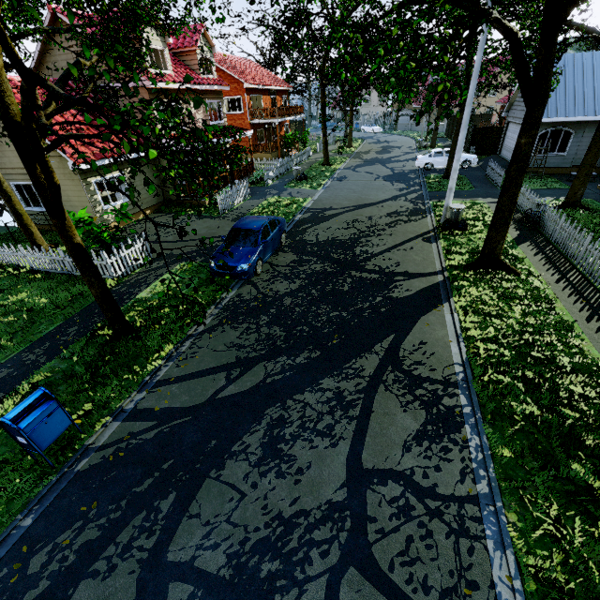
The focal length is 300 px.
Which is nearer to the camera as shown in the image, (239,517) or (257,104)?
(239,517)

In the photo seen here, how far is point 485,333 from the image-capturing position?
7.58 meters

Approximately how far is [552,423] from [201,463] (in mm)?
6436

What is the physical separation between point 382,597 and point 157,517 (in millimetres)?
3360

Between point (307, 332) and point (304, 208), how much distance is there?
11540mm

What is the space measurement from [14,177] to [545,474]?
22.3 m

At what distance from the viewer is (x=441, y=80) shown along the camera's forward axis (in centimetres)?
621

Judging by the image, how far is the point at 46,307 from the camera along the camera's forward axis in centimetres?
955

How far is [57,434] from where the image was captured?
5367mm

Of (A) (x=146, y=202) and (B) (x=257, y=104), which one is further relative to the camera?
(B) (x=257, y=104)

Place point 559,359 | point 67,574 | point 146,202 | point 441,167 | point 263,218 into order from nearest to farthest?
point 67,574 < point 559,359 < point 263,218 < point 146,202 < point 441,167

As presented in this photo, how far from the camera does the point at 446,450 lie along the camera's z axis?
17.2ft

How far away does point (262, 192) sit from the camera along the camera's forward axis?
68.9 ft

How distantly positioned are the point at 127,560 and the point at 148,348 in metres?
4.60

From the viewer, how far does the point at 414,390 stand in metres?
6.36

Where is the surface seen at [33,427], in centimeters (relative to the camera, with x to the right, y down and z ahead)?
(-441, 212, 496)

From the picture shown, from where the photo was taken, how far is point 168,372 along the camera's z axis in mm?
7203

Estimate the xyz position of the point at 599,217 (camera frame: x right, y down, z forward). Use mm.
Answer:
(13128, -3595, 13148)

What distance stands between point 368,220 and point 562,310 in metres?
9.12

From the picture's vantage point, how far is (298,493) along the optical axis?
4793 mm

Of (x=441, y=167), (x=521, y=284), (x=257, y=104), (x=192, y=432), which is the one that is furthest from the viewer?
(x=257, y=104)

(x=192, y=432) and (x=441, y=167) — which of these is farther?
(x=441, y=167)

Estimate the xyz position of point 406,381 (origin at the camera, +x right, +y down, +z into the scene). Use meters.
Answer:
(2.33, 1.78, 6.58)
